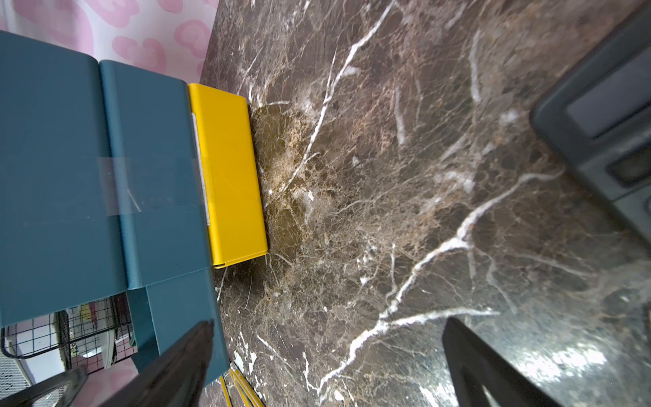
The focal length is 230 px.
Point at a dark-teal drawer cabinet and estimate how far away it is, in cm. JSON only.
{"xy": [53, 176], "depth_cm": 17.6}
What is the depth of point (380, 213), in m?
0.201
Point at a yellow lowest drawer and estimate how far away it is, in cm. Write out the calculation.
Pixel: (229, 176)
Edges: (217, 89), (241, 262)
Size in pixels = √((241 - 217)² + (262 - 89)²) = 175 px
Physical size ≈ 20.4 cm
Distance = focal length × physical size / size in pixels = 230 × 20.4 / 175 = 26.8 cm
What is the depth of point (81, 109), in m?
0.199
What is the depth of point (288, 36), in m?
0.260
